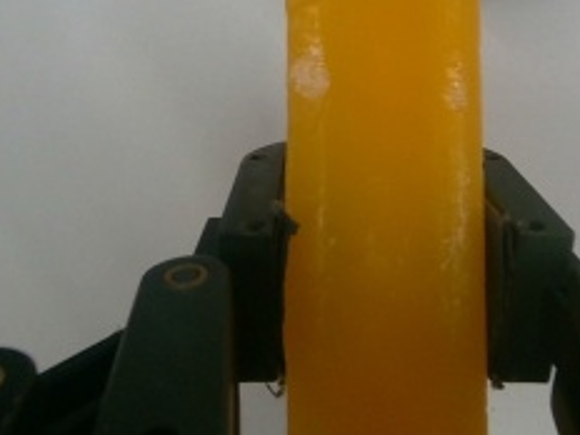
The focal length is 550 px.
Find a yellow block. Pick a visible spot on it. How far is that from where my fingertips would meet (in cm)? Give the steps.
Where the fingertips would meet: pixel (367, 188), depth ~ 11.2 cm
Yellow block: pixel (386, 328), depth ~ 7.7 cm
Ahead = object depth - fingertip depth = 7.7 - 11.2 = -3.5 cm
Right of the fingertips ~ 0.0 cm
Down from the fingertips ~ 1.8 cm
Straight-line distance = sqrt(ahead**2 + right**2 + down**2) = sqrt((-3.5)**2 + 0.0**2 + 1.8**2) = 3.9 cm
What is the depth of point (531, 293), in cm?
7.5
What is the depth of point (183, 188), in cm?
20.8
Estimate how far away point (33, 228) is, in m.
0.206
